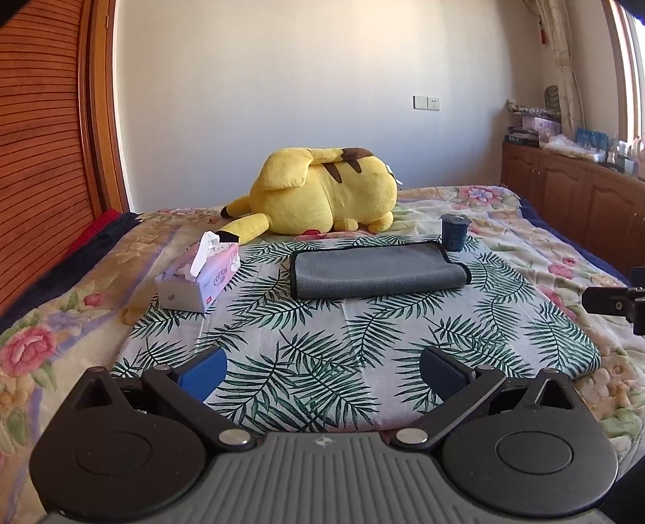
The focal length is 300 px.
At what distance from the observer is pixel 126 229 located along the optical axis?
0.739 m

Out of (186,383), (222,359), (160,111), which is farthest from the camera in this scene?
(160,111)

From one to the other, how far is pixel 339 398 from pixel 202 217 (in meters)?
0.799

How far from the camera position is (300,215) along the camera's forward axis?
0.703 meters

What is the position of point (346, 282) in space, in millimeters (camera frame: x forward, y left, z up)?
(448, -32, -5)

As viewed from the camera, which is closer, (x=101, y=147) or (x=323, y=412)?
(x=323, y=412)

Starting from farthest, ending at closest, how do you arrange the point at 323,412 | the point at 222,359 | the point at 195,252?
1. the point at 195,252
2. the point at 323,412
3. the point at 222,359

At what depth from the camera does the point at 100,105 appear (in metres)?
1.144

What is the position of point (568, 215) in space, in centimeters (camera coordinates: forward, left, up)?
(114.2, -124.6, 32.5)

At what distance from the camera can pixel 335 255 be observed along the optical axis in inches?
22.20

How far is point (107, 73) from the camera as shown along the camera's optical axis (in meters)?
1.104

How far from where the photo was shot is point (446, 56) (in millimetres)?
1334

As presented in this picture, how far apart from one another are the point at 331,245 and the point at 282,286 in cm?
18.5

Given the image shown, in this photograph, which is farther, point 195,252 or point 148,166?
point 148,166

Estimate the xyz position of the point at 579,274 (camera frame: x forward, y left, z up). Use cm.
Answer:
(51.1, -59.2, 1.1)

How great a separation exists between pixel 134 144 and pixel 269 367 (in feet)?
6.093

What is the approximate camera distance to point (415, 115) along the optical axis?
152.9cm

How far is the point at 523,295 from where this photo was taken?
1.409ft

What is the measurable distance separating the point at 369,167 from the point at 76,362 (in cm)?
74.4

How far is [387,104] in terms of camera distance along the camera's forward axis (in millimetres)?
1497

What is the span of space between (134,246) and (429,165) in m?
1.643

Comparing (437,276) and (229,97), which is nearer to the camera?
(437,276)

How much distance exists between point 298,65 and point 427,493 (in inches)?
71.14
